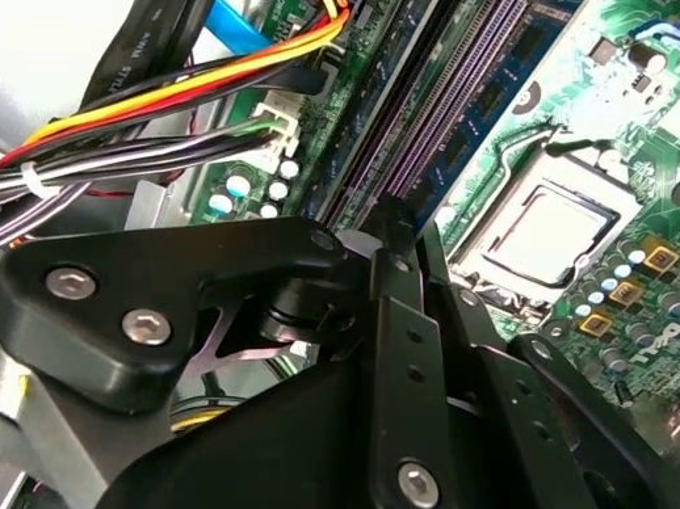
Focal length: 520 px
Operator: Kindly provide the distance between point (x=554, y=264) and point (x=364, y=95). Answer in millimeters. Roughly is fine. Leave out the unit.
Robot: 98
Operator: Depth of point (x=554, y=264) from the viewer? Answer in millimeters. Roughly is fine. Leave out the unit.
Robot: 192
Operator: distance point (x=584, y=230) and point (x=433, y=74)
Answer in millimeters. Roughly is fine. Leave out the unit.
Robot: 82
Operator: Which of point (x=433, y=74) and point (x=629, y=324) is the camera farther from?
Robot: point (x=629, y=324)
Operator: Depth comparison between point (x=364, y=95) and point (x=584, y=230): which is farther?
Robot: point (x=584, y=230)
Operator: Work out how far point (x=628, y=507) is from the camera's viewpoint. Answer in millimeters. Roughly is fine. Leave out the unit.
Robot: 89
